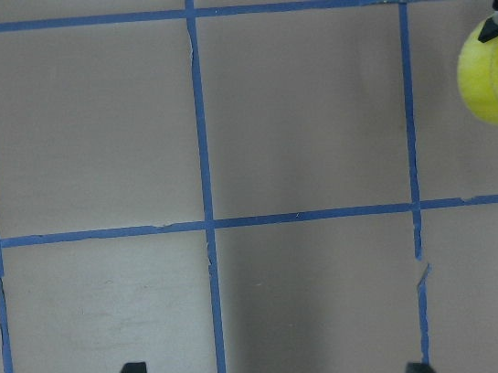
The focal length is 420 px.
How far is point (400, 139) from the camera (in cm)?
49.2
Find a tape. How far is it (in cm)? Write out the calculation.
Location: (488, 95)
Opposite edges: (493, 38), (493, 123)
Size in the image = 123 − 38 = 85 px
Physical size ≈ 7.5 cm
Distance = focal length × physical size ÷ size in the image = 420 × 7.5 ÷ 85 = 37.1 cm
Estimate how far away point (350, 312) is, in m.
0.497
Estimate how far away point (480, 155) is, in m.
0.497
